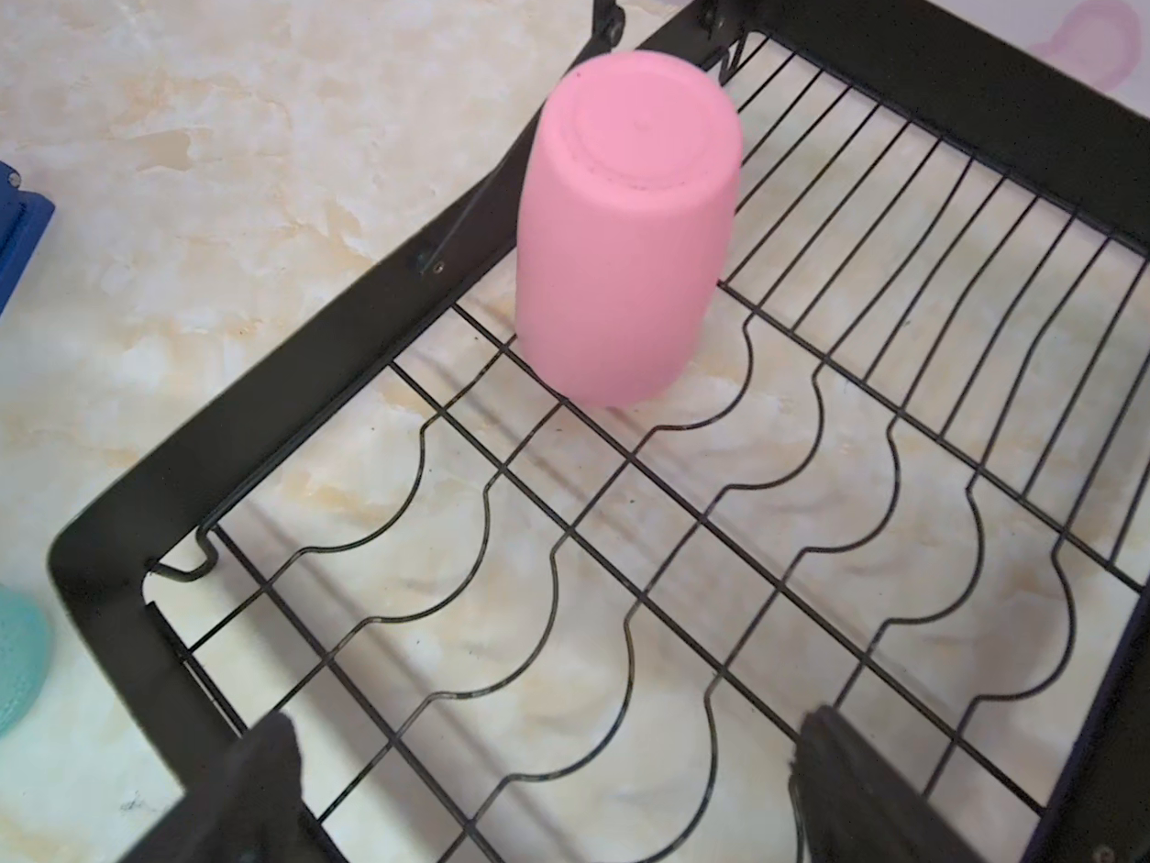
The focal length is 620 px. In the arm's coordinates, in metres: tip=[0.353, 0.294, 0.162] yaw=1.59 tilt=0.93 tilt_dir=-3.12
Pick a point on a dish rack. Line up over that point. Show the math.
Dish rack: pixel (277, 405)
Where the gripper would land: (537, 735)
Error right in the picture ≈ -0.095 m
Error up in the picture ≈ 0.103 m
Picture right, in the arm's axes = (cos(yaw), sin(yaw)) = (cos(1.59), sin(1.59)) = (-0.019, 1.000)
Picture up, in the arm's axes = (-sin(yaw), cos(yaw)) = (-1.000, -0.019)
Move = error right × picture right + error up × picture up = -0.095 × (-0.019, 1.000) + 0.103 × (-1.000, -0.019) = (-0.101, -0.097) m
Target = tip + move = (0.353, 0.294) + (-0.101, -0.097) = (0.252, 0.197) m
Distance to move = √((-0.101)² + (-0.097)²) = 0.140 m
Lined up to begin with (within 0.02 m)? 0.140 ≥ 0.02, so no
